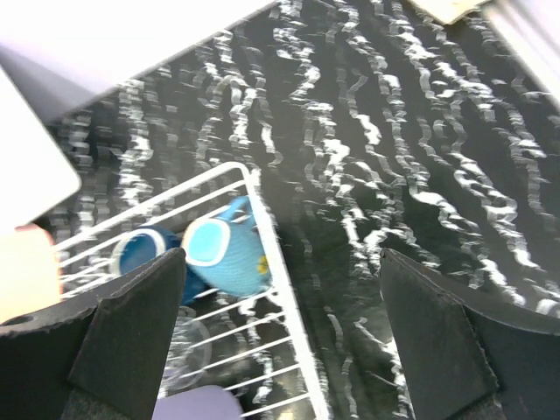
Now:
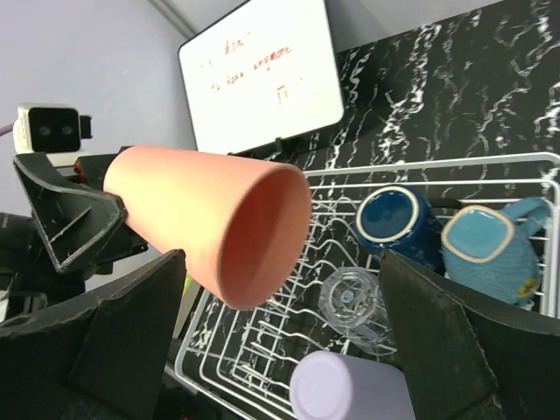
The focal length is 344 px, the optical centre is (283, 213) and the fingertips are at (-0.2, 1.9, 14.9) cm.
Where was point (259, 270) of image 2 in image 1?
out of view
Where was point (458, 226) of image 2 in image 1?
[194, 241]
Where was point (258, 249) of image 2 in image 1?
out of view
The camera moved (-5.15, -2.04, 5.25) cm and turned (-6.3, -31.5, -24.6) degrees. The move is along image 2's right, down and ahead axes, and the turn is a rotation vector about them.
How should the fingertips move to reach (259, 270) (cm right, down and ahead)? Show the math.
Same point in image 1: out of view, so can't triangulate
Estimated depth ≈ 21.7 cm
Right of the camera = (x − centre x) × depth ÷ focal length = (259 − 283) × 21.7 ÷ 344 = -1.5 cm
Down from the camera = (y − centre y) × depth ÷ focal length = (270 − 213) × 21.7 ÷ 344 = 3.6 cm
Offset = (right, down, depth) − fingertips = (-1.5, 3.6, 21.7) − (-0.2, 1.9, 14.9) = (-1.3, 1.7, 6.8) cm
If I closed now, would that point be between the fingertips? no
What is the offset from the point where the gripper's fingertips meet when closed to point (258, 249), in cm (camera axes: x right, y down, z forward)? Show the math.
Same point in image 1: out of view, so can't triangulate
Estimated depth ≈ 22.6 cm
Right of the camera = (x − centre x) × depth ÷ focal length = (258 − 283) × 22.6 ÷ 344 = -1.6 cm
Down from the camera = (y − centre y) × depth ÷ focal length = (249 − 213) × 22.6 ÷ 344 = 2.4 cm
Offset = (right, down, depth) − fingertips = (-1.6, 2.4, 22.6) − (-0.2, 1.9, 14.9) = (-1.4, 0.5, 7.7) cm
If I closed now, would that point be between the fingertips? no
